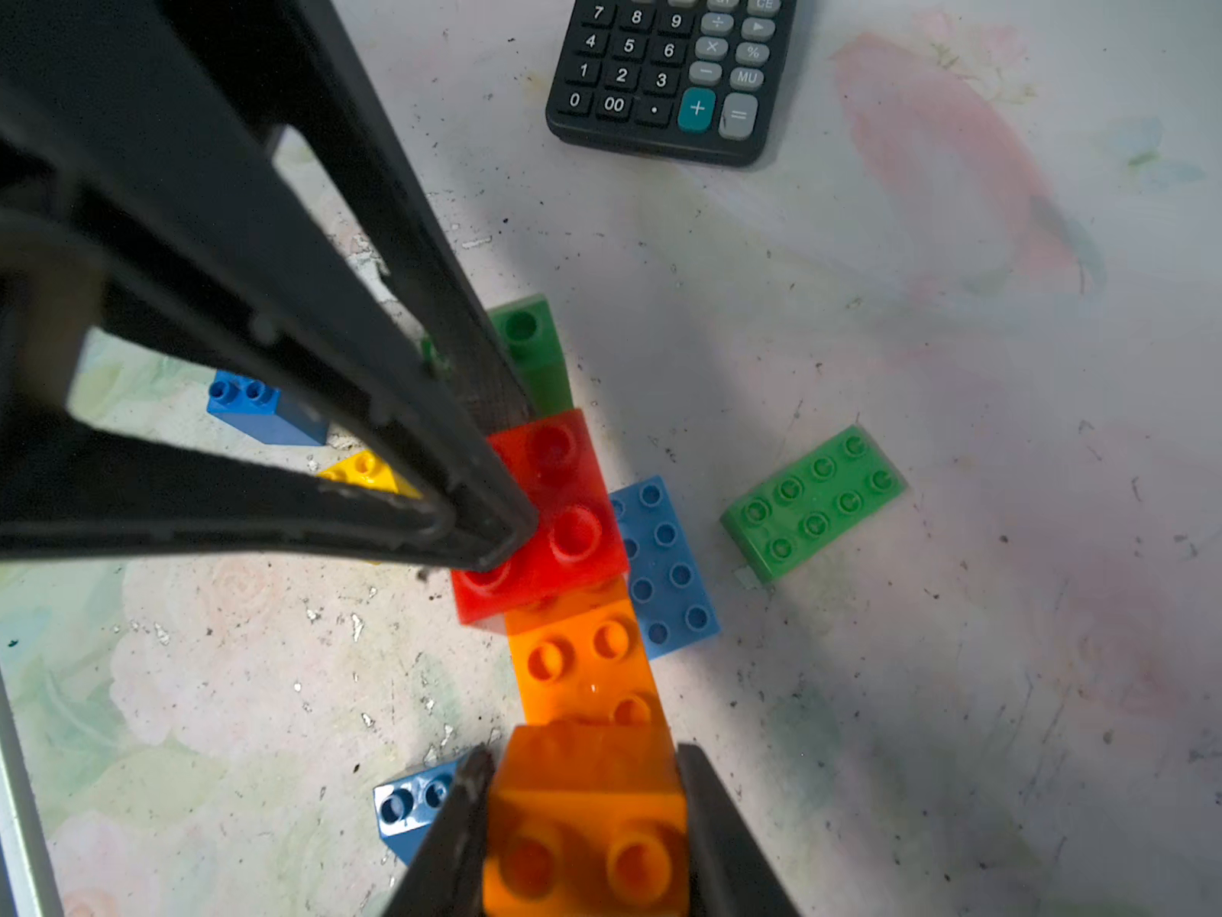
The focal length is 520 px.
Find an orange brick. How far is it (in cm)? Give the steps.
Pixel: (588, 807)
Endpoints: (488, 820), (686, 817)
Span in the image = √((686 − 488)² + (820 − 817)²) = 198 px
Real span ≈ 3.0 cm
Distance from the camera = focal length × real span / span in the image = 520 × 3.0 / 198 = 7.9 cm
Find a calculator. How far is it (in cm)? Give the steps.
Pixel: (669, 71)
Endpoints: (561, 55), (778, 85)
Span in the image = √((778 − 561)² + (85 − 55)²) = 219 px
Real span ≈ 12.1 cm
Distance from the camera = focal length × real span / span in the image = 520 × 12.1 / 219 = 28.7 cm
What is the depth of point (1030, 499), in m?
0.226
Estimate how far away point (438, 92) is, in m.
0.319
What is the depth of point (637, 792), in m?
0.077
